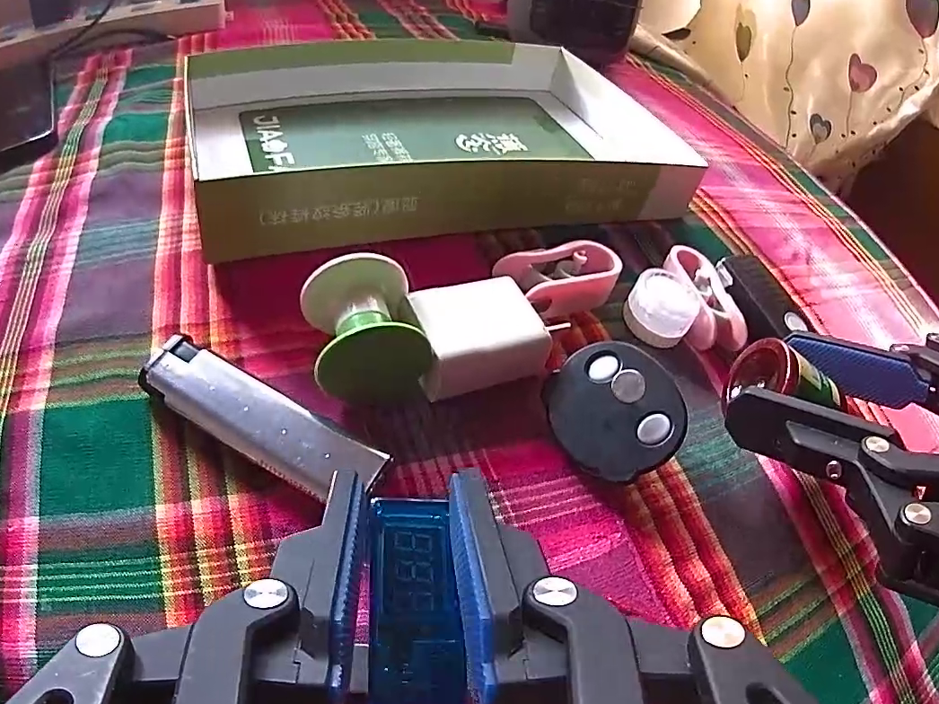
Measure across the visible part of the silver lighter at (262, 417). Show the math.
Physical size ≈ 2.1 cm
Edge pixels: (241, 455), (279, 390)
Size in pixels = sqrt((279 - 241)^2 + (455 - 390)^2) = 75 px
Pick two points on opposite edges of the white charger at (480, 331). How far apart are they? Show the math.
Physical size ≈ 3.5 cm
Edge pixels: (472, 281), (490, 387)
Size in pixels = sqrt((490 - 472)^2 + (387 - 281)^2) = 108 px
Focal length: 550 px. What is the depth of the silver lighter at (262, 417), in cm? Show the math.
Distance from the camera = focal length * physical size / size in pixels = 550 * 2.1 / 75 = 15.4 cm
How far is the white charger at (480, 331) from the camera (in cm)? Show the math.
Distance from the camera = focal length * physical size / size in pixels = 550 * 3.5 / 108 = 17.8 cm
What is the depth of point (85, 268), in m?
0.191
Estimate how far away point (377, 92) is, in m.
0.307
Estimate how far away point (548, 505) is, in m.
0.150
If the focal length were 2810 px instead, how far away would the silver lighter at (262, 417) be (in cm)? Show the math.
Distance from the camera = focal length * physical size / size in pixels = 2810 * 2.1 / 75 = 78.7 cm
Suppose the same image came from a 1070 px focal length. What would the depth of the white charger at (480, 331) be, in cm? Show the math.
Distance from the camera = focal length * physical size / size in pixels = 1070 * 3.5 / 108 = 34.7 cm
